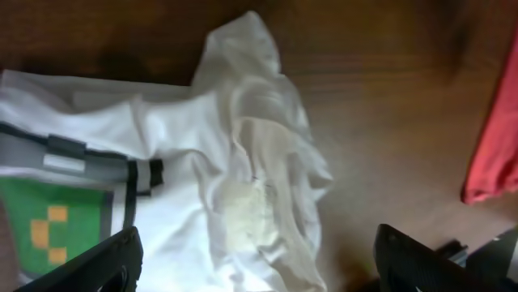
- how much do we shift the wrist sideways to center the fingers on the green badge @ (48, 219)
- 0.130 m left, roughly.
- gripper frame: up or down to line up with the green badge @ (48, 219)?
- Shift down.
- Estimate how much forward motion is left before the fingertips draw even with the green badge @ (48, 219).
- Approximately 0.054 m.
